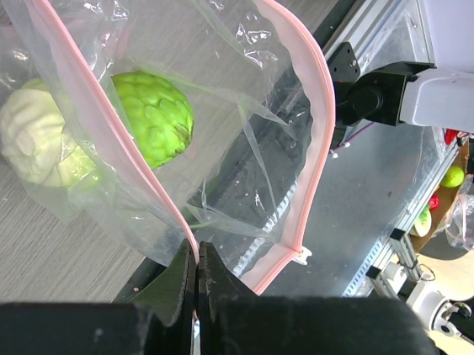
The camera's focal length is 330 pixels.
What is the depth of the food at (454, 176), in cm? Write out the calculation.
Physical size ≈ 7.7 cm
Edge pixels: (448, 187), (459, 168)
Size in pixels = √((459 − 448)² + (187 − 168)²) = 22 px
Distance from the camera = focal length × physical size / size in pixels = 330 × 7.7 / 22 = 115.5 cm
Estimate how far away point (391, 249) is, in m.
0.81
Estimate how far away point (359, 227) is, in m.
0.71
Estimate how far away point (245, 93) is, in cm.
43.6
